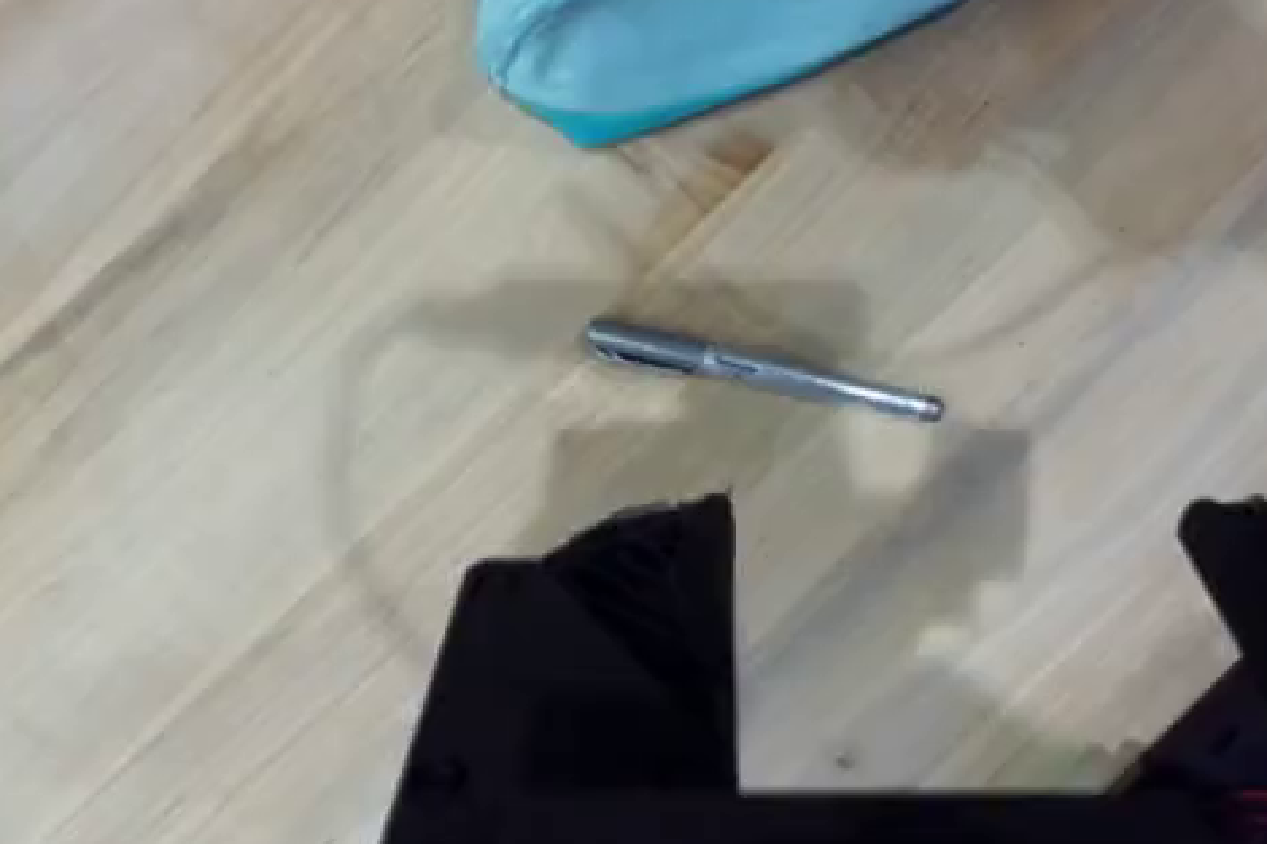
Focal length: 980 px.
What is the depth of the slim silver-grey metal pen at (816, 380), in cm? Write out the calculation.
True size ≈ 14.2 cm
Edge pixels: (587, 335), (944, 406)
Size in the image = sqrt((944 - 587)^2 + (406 - 335)^2) = 364 px
Depth = focal length * true size / size in the image = 980 * 14.2 / 364 = 38.2 cm
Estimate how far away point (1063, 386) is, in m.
0.401
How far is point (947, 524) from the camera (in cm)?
40.1
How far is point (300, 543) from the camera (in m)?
0.378
